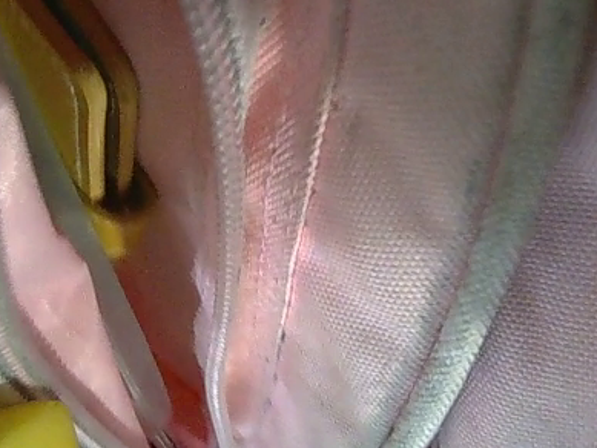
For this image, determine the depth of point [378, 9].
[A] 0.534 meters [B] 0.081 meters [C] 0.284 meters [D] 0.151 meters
[B] 0.081 meters
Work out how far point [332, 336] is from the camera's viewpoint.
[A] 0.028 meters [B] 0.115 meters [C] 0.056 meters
[B] 0.115 meters
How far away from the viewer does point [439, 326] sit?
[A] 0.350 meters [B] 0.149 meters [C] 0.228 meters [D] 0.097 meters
[D] 0.097 meters
